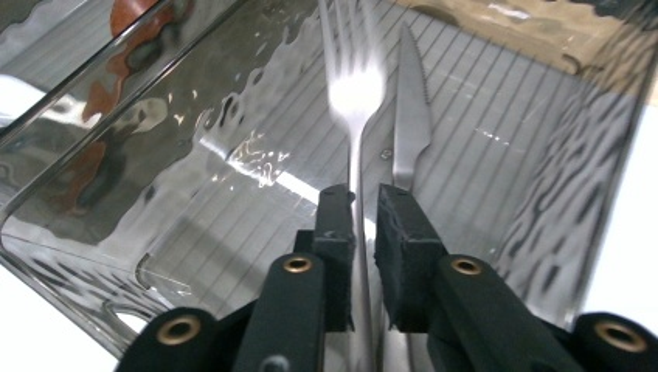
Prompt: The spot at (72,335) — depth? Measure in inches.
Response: 6.2 inches.

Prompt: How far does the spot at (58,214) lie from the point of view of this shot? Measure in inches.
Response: 4.5 inches.

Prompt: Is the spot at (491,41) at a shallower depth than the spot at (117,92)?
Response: No.

